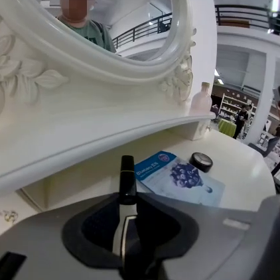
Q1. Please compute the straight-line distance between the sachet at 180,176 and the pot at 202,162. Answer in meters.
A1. 0.064 metres

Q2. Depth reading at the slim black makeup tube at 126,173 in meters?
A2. 0.120 metres

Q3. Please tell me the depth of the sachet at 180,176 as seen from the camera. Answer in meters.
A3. 0.169 metres

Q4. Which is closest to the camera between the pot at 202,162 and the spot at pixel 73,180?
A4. the spot at pixel 73,180

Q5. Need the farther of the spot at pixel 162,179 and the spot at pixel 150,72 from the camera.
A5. the spot at pixel 150,72

